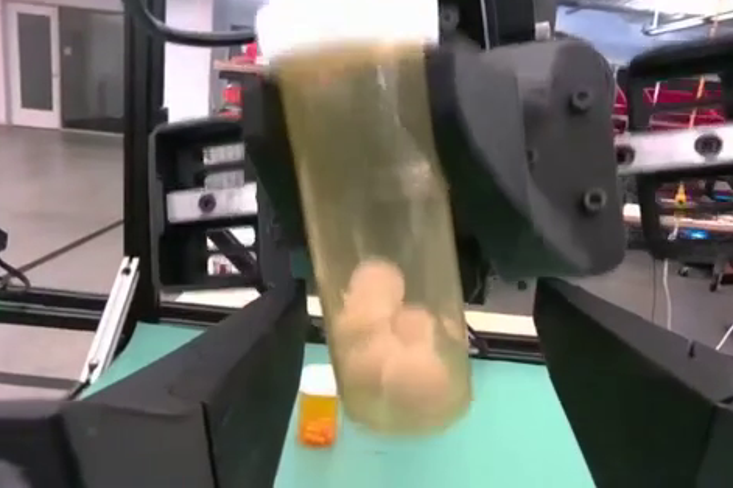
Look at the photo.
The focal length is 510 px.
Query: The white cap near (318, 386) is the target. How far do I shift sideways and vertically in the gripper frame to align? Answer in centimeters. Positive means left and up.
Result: 6.2, -27.0
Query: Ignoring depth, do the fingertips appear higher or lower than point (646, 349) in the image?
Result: higher
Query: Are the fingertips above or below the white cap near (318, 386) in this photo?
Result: above
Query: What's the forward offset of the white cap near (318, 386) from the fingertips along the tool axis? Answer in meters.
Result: 0.295
